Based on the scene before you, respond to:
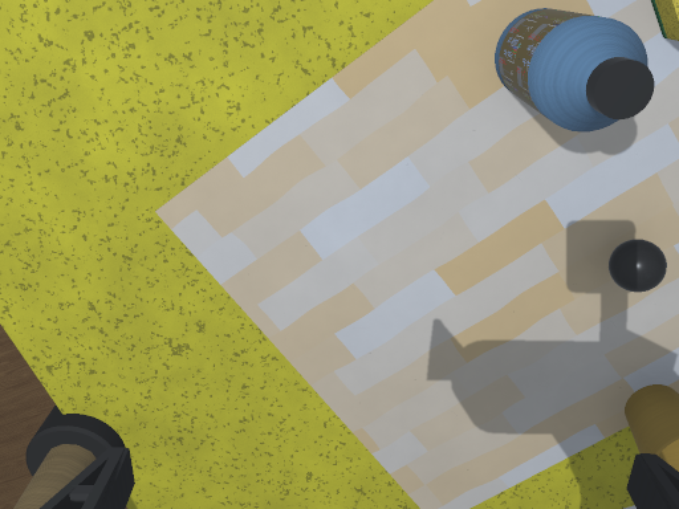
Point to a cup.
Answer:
[655,422]

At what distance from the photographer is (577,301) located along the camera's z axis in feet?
1.83

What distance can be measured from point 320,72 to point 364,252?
0.15 meters

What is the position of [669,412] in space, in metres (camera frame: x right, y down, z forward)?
(0.278, 0.134, 0.545)

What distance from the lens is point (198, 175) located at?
520 mm

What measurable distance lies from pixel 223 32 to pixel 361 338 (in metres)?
0.28

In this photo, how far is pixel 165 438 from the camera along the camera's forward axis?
62.4cm

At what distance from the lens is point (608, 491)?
2.109 feet

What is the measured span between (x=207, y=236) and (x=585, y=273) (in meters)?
0.32

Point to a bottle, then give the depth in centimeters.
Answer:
(574, 68), 35.2 centimeters

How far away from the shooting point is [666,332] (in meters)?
0.57

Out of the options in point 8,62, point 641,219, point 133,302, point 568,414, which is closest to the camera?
point 8,62

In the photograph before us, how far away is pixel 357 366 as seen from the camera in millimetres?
588

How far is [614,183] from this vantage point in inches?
20.34

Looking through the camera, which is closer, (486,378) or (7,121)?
(7,121)

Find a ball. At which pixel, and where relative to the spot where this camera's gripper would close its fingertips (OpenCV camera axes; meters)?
(637, 265), offset (0.222, -0.037, 0.363)

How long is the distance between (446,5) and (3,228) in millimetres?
398

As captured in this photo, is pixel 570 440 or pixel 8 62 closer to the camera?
pixel 8 62

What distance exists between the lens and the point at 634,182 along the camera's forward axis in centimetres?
51.6

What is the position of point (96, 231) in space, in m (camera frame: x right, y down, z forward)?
(-0.203, -0.019, 0.540)
